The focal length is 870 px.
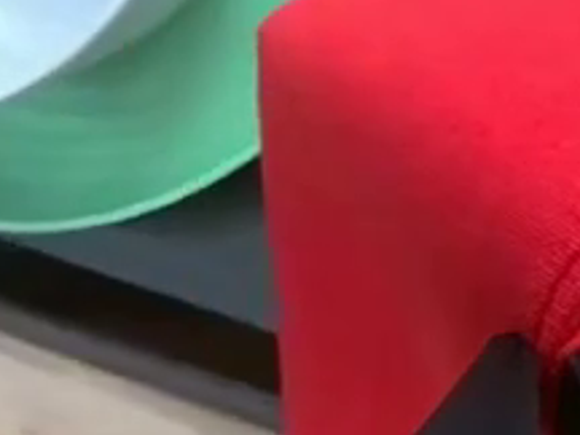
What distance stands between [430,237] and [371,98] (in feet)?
0.077

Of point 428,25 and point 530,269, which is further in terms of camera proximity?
point 428,25

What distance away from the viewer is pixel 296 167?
0.147 m

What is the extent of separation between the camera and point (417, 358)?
0.130 m

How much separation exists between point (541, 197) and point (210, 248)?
18.2 cm

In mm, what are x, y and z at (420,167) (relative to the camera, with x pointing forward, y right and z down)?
(120, 19, -7)

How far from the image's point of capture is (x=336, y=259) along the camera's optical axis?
144 mm

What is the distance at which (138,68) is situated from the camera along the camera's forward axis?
27.6 cm

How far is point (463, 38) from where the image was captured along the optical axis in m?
0.125

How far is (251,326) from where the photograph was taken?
10.76 inches

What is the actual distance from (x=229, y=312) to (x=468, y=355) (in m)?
0.164

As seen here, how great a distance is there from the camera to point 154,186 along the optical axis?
0.239 metres

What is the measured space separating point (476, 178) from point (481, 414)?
42 mm

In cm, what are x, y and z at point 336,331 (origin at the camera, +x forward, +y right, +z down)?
(15.1, 0.9, 2.0)

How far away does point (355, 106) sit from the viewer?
13.1 cm

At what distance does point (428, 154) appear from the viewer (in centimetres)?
11.9

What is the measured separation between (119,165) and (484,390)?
191mm

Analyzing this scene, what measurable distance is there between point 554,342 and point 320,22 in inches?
2.70

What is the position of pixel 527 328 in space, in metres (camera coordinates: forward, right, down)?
(0.103, 0.029, 0.014)
